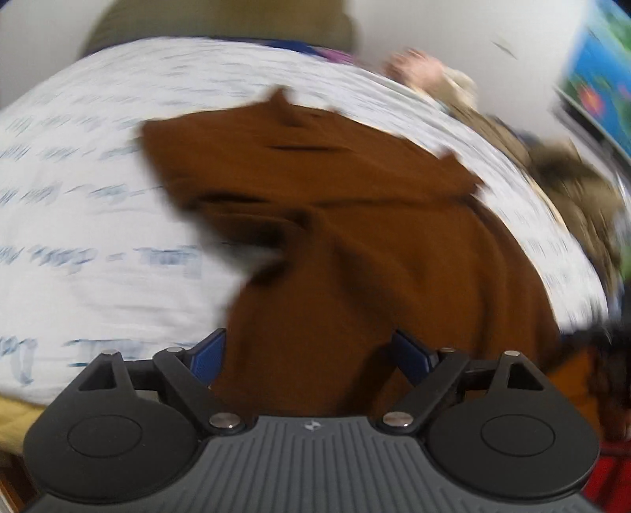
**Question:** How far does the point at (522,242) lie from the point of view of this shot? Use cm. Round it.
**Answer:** 36cm.

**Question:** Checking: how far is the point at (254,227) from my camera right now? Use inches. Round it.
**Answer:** 7in.

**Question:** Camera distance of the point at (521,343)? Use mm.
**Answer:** 178mm.

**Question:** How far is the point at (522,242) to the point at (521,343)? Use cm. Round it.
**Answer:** 26cm.

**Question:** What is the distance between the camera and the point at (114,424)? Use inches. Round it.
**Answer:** 2in.

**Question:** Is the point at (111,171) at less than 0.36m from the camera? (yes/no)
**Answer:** Yes.

